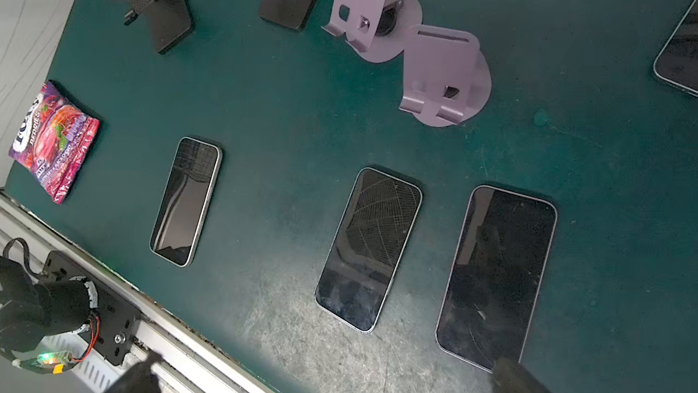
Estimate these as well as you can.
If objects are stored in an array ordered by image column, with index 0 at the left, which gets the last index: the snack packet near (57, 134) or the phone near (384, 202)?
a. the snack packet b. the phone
b
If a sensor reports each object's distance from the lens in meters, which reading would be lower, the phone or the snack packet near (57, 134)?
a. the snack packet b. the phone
b
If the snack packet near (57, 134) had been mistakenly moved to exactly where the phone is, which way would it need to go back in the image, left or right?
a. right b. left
b
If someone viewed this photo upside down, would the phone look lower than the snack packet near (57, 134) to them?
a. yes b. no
b
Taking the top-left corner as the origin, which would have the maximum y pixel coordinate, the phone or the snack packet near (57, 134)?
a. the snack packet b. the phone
b
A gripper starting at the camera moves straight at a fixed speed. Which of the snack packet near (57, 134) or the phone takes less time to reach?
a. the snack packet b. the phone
b
